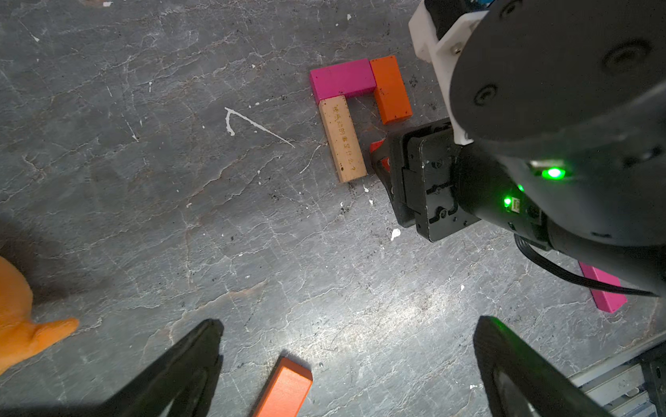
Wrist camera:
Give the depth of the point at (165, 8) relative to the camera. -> Approximately 23.8 centimeters.
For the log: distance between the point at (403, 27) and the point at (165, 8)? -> Approximately 23.2 centimeters.
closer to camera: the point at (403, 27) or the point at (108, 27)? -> The point at (108, 27).
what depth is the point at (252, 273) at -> Approximately 24.3 centimeters.
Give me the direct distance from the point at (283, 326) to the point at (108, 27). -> Approximately 28.5 centimeters.
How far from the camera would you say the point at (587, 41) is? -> Approximately 5.2 centimeters.
